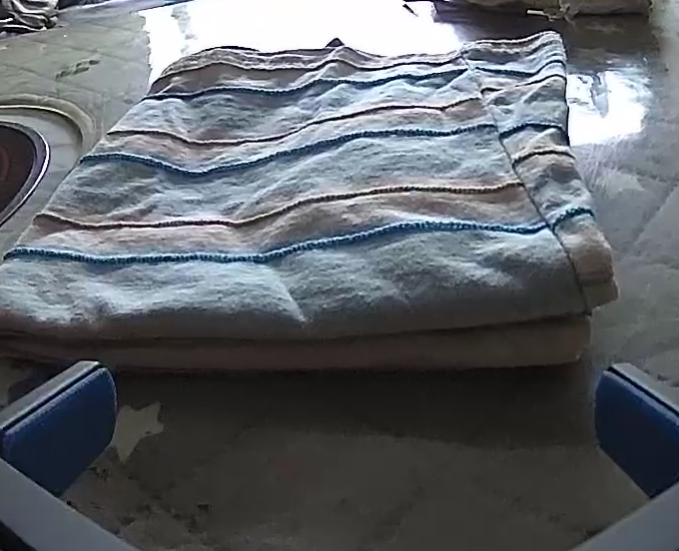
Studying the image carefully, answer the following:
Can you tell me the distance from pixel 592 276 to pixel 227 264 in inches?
4.33

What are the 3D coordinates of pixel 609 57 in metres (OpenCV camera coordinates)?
(0.158, -0.125, 0.401)

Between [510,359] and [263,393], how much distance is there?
0.070m

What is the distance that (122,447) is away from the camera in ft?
0.651

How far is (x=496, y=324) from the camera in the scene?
0.193 meters

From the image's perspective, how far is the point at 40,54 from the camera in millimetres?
566

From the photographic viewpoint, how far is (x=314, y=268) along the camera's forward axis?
214 mm

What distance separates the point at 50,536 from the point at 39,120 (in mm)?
424

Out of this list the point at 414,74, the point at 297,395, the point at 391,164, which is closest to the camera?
the point at 297,395

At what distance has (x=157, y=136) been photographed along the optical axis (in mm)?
308

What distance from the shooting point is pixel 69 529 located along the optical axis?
6.9cm

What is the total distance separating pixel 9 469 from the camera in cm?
8.0

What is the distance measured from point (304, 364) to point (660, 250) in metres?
0.131

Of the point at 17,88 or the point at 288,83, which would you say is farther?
the point at 17,88

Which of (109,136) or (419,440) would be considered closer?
(419,440)

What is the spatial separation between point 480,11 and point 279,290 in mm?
367

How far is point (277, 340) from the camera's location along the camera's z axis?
206mm

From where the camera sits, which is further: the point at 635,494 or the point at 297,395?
the point at 297,395

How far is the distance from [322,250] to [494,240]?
0.051 m

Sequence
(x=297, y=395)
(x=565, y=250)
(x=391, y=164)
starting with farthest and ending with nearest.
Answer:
(x=391, y=164) > (x=297, y=395) > (x=565, y=250)

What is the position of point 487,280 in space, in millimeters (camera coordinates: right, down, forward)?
(38, 2, 190)

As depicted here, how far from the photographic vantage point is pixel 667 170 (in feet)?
0.942

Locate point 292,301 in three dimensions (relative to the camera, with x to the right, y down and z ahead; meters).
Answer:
(-0.013, 0.007, 0.206)
